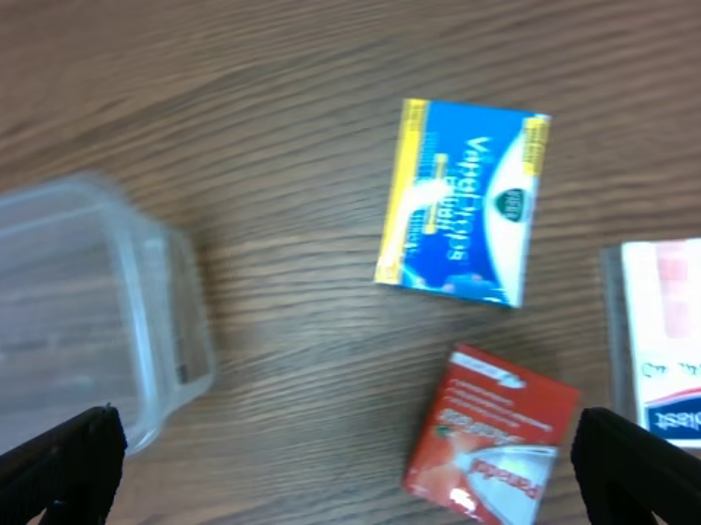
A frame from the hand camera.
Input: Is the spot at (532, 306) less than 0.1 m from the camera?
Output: no
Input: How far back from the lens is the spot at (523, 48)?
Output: approx. 0.303 m
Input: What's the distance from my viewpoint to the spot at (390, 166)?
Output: approx. 0.305 m
